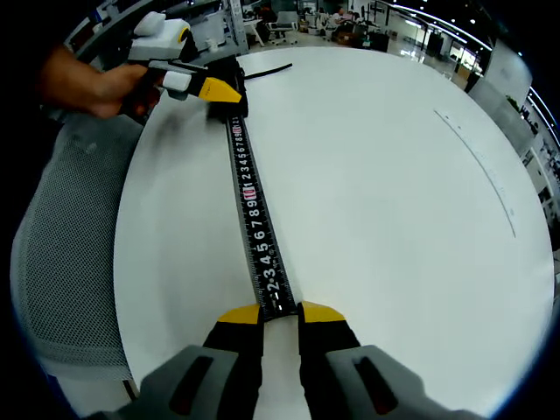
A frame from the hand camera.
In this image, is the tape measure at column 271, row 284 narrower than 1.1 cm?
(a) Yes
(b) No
(b)
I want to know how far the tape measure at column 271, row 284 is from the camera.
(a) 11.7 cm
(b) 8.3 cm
(a)
